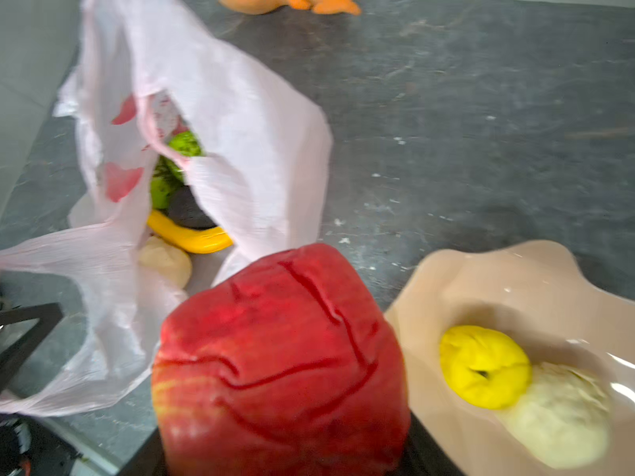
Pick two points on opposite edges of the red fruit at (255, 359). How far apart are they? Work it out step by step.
True span ≈ 6.1 cm
Edge pixels: (154, 359), (403, 359)
Span in the image = 403 − 154 = 249 px
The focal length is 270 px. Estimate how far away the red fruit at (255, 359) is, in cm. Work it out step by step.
Distance from the camera = focal length × true span / span in the image = 270 × 6.1 / 249 = 6.6 cm
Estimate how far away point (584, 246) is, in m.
0.290
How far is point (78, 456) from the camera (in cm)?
36.2
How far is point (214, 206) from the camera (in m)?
0.192
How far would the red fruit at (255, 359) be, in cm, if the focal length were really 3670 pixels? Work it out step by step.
Distance from the camera = focal length × true span / span in the image = 3670 × 6.1 / 249 = 89.9 cm
